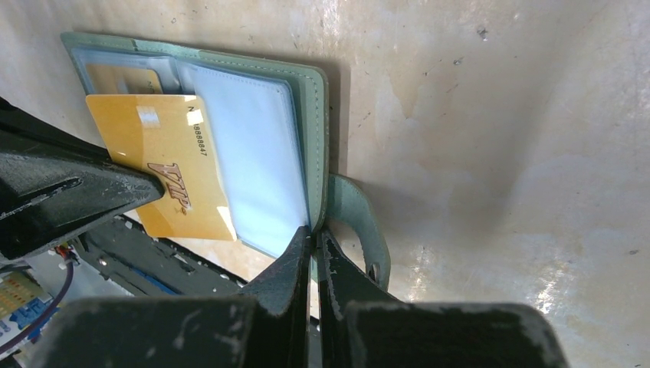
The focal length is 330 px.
Sighting down the gripper, is the gold card at <154, 126> within 5 cm of that line?
=> No.
how much do we shift the wrist sideways to center the fingers on the tan-gold credit card at <116, 80>
In cm, please.
=> left: 9.5
If I'm looking through this camera, how far away is the tan-gold credit card at <116, 80> in cm? Just the number.
=> 15.5
